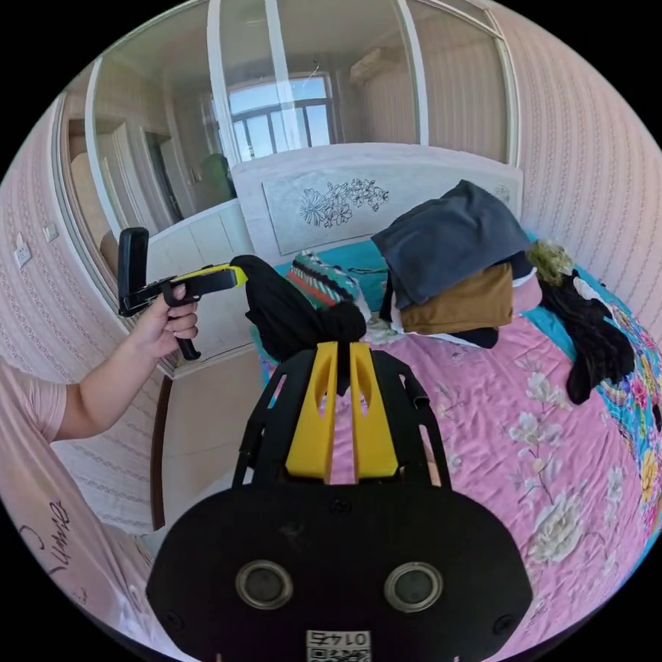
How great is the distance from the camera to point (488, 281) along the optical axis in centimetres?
34.0

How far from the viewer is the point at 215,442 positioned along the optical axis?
1.08 m

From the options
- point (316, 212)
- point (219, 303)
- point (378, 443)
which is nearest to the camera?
point (378, 443)

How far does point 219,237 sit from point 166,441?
1.40m

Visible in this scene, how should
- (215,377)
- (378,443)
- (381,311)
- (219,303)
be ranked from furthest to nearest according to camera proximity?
(215,377) > (219,303) > (381,311) > (378,443)

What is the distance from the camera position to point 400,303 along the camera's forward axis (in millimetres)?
430

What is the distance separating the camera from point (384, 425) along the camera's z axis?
0.07 meters

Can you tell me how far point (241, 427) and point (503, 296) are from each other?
1.38 m

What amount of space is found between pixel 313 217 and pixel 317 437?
38.78 inches

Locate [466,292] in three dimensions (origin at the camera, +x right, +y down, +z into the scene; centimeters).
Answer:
(26.8, -8.0, 35.7)

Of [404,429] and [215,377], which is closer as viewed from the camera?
[404,429]

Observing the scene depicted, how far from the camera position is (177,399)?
4.313ft

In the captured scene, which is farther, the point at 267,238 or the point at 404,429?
the point at 267,238

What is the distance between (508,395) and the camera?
1.241 feet

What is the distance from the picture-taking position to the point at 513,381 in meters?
0.40

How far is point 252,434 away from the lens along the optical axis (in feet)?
0.22

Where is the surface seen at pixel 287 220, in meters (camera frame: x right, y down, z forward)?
(-0.195, -0.494, 0.854)

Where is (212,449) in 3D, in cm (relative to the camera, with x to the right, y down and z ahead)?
(-74.9, 71.8, 105.3)

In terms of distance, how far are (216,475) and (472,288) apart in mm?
1456

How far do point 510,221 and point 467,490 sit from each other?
560mm

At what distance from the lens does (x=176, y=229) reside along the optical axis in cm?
82.4

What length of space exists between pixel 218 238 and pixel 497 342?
126.2cm

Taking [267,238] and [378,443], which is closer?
[378,443]
